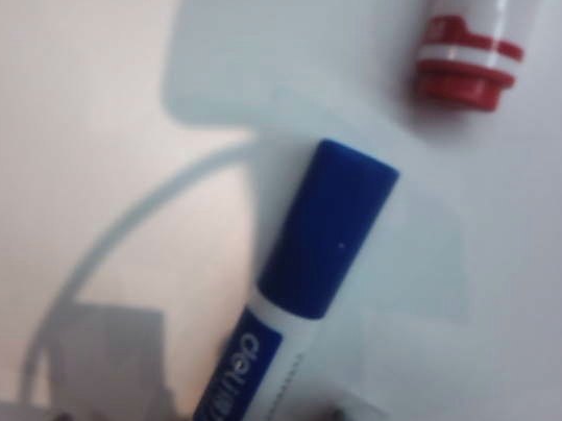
**Question:** Splitting the image down the middle, would the left piece hold less or more of the red-ended white marker at column 480, row 23 than the right piece?
**Answer:** less

**Question:** If a cover slid in from the right edge of the image, would the blue marker at column 345, row 187 be hidden before or after the red-ended white marker at column 480, row 23?
**Answer:** after

**Question:** If you slide a card upward over the picture from the bottom, which of the red-ended white marker at column 480, row 23 or the blue marker at column 345, row 187 disappears sooner?
**Answer:** the blue marker

